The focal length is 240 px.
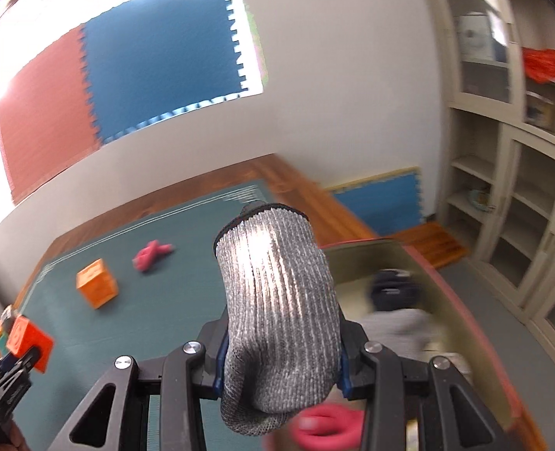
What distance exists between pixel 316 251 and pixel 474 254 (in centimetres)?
143.5

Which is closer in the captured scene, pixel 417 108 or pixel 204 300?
pixel 204 300

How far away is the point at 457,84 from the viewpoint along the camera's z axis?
2.561ft

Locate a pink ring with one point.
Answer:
(326,427)

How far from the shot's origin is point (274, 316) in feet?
0.256

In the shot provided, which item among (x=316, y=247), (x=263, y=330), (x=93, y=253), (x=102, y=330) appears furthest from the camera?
(x=93, y=253)

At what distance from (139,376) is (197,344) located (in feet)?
0.084

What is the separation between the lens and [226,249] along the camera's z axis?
110 mm

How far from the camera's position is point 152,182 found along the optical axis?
75.9cm

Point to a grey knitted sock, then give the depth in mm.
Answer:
[278, 306], 81 mm

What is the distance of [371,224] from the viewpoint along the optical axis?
3.563 feet

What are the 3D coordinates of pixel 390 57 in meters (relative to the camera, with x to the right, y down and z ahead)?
(0.477, -0.734, 0.752)

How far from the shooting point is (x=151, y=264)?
39.3 cm

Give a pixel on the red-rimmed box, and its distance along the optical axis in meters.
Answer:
(452,327), 0.164 meters

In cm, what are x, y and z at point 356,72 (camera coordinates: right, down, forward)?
(30.4, -60.7, 76.5)

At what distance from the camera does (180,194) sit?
26.39 inches

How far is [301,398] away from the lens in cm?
6.3

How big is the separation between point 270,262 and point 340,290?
207 mm

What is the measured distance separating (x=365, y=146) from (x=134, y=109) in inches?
36.09

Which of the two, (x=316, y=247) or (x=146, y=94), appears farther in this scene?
(x=146, y=94)
